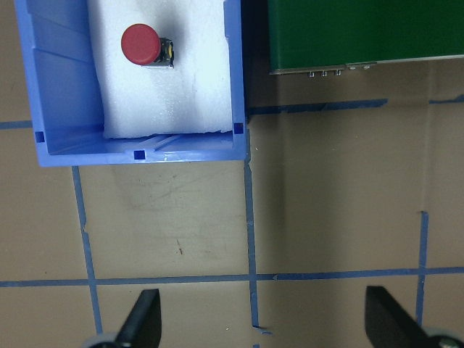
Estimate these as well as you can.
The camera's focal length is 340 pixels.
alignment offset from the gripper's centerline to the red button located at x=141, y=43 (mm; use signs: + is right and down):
-104, -165
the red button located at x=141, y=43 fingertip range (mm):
268
